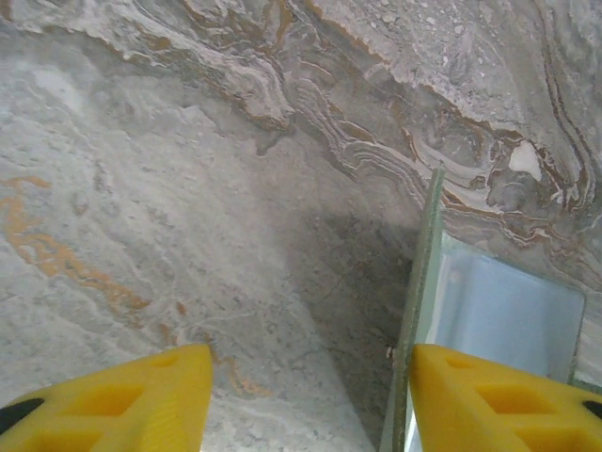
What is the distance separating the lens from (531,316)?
0.17 metres

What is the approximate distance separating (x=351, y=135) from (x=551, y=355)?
0.474 ft

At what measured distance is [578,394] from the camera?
0.06 m

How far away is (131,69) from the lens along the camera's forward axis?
12.6 centimetres

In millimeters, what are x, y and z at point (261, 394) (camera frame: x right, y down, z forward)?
(-16, 61, 134)

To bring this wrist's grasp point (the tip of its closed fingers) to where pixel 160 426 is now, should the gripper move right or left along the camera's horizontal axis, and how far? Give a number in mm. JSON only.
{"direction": "left", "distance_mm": 27}

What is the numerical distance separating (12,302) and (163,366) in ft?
0.23

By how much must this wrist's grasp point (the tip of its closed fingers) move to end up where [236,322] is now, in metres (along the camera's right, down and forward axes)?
(-0.026, 0.000, 0.040)

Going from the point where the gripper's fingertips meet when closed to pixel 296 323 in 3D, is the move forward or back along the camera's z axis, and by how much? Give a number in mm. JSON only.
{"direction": "forward", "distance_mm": 47}

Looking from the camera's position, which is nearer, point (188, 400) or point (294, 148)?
point (188, 400)

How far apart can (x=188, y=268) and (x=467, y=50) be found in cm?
16.1

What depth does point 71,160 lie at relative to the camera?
11.9 centimetres

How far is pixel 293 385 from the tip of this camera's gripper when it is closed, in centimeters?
5.2

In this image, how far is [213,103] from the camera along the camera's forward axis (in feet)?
0.44

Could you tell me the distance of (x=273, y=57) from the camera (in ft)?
0.47

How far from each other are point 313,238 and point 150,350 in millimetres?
70

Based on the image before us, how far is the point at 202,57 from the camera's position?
13.5 cm

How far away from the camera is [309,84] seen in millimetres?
148

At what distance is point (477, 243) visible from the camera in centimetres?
17.1

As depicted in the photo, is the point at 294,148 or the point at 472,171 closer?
the point at 294,148

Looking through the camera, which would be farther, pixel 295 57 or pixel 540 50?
pixel 540 50

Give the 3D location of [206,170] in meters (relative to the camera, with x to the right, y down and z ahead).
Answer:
(-0.036, -0.020, 0.133)

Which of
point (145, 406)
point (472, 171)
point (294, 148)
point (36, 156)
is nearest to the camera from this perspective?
point (145, 406)

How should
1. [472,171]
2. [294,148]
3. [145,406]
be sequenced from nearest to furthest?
[145,406]
[294,148]
[472,171]

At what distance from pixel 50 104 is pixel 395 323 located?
149mm

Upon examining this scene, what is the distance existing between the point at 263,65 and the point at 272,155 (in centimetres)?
3.5

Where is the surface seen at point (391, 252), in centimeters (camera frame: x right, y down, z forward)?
(3.6, 1.1, 15.5)
